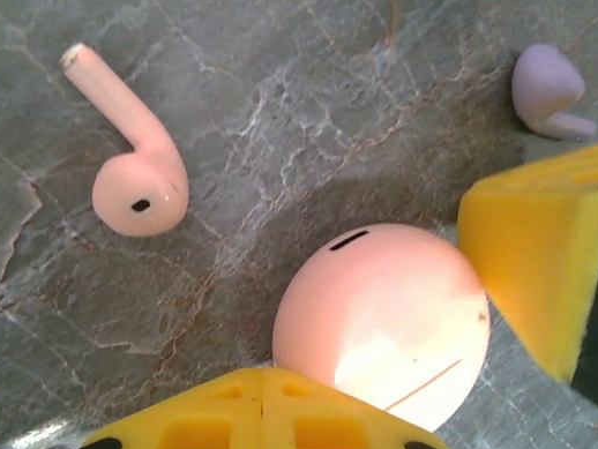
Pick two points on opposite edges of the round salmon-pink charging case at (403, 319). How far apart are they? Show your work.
Real size ≈ 4.6 cm
Endpoints: (296, 274), (485, 355)
Apparent size = sqrt((485 - 296)^2 + (355 - 274)^2) = 206 px
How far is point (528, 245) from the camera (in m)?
0.08
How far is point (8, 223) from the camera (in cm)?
7.8
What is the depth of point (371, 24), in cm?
9.3
